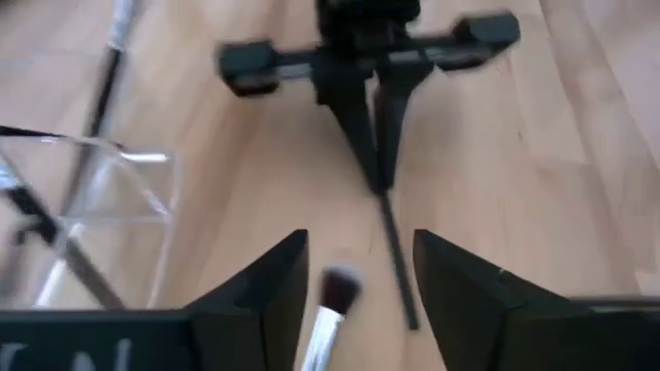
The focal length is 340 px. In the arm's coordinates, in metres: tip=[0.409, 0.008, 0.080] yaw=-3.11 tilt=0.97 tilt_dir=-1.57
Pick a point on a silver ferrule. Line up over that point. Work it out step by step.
Silver ferrule: at (328, 318)
Spot straight below the gripper: (347, 311)
Error right in the picture ≈ -0.009 m
Error up in the picture ≈ -0.005 m
Picture right, in the arm's axes = (cos(yaw), sin(yaw)) = (cos(-3.11), sin(-3.11)) = (-1.000, -0.032)
Picture up, in the arm's axes = (-sin(yaw), cos(yaw)) = (0.032, -1.000)
Move = error right × picture right + error up × picture up = -0.009 × (-1.000, -0.032) + (-0.005) × (0.032, -1.000) = (0.009, 0.005) m
Target = tip + move = (0.409, 0.008) + (0.009, 0.005) = (0.418, 0.013) m
Distance to move = √(0.009² + 0.005²) = 0.010 m
Lined up to begin with (within 0.02 m)? 0.010 < 0.02, so yes
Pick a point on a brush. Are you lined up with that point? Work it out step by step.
Brush: at (340, 279)
Spot straight below the gripper: (347, 311)
Error right in the picture ≈ -0.004 m
Error up in the picture ≈ 0.015 m
Picture right, in the arm's axes = (cos(yaw), sin(yaw)) = (cos(-3.11), sin(-3.11)) = (-1.000, -0.032)
Picture up, in the arm's axes = (-sin(yaw), cos(yaw)) = (0.032, -1.000)
Move = error right × picture right + error up × picture up = -0.004 × (-1.000, -0.032) + 0.015 × (0.032, -1.000) = (0.004, -0.015) m
Target = tip + move = (0.409, 0.008) + (0.004, -0.015) = (0.413, -0.007) m
Distance to move = √(0.004² + (-0.015)²) = 0.016 m
Lined up (within 0.02 m)? 0.016 < 0.02, so yes
